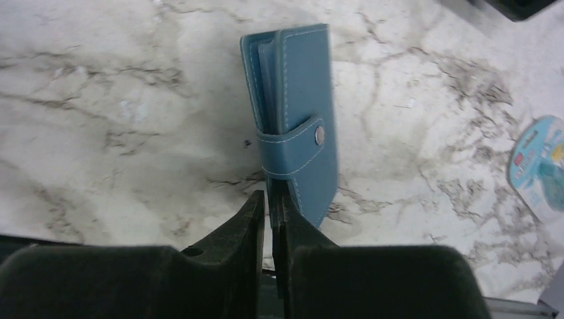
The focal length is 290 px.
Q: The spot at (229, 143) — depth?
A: About 18.3 centimeters from the camera.
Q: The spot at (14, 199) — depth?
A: About 15.2 centimeters from the camera.
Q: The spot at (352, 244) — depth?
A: About 25.3 centimeters from the camera.
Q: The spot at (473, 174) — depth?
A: About 27.8 centimeters from the camera.
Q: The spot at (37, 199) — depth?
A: About 15.6 centimeters from the camera.
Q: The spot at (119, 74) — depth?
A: About 14.9 centimeters from the camera.
